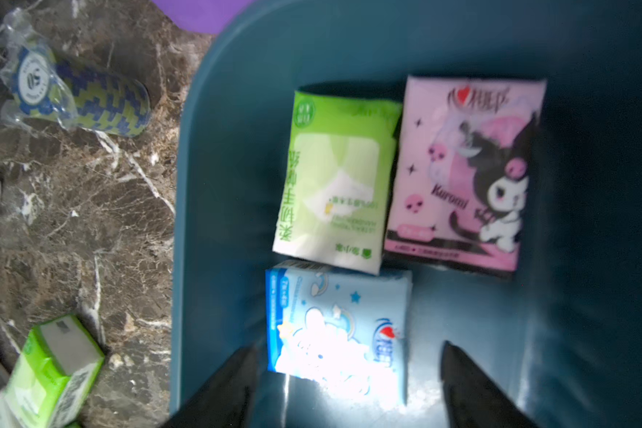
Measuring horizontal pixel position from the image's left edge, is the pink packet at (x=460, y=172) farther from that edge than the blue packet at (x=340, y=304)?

Yes

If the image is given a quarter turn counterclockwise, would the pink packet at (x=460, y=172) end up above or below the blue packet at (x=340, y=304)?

Above

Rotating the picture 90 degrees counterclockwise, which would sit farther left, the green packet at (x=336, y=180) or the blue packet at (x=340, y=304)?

The green packet

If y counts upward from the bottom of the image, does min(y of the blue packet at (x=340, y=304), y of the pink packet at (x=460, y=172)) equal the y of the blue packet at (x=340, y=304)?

Yes

